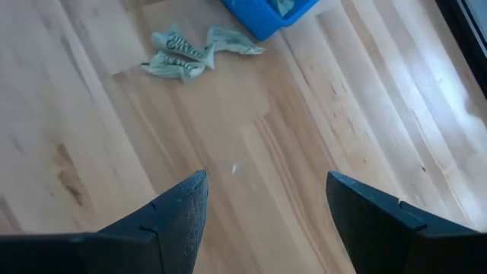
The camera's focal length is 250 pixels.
The lateral and vertical move bringing the gripper in line with the pale green packet @ <229, 40> is 3 centimeters left and 6 centimeters up.
Reaching the blue basket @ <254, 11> means the fingers travel 0 centimeters left, 8 centimeters up and 15 centimeters forward.
